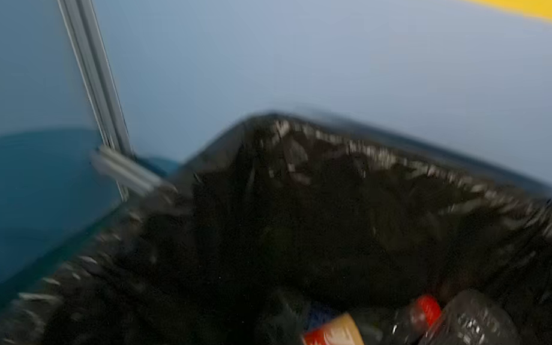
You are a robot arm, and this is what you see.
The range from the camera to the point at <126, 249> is 11.1 inches.
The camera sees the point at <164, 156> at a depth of 30.9 inches.
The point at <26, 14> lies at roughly 25.6 inches from the camera.
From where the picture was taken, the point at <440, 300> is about 14.6 inches away.
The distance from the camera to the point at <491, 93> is 13.1 inches.
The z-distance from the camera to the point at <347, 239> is 16.1 inches.
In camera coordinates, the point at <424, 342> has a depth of 13.5 inches.
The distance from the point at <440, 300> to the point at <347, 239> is 4.0 inches.
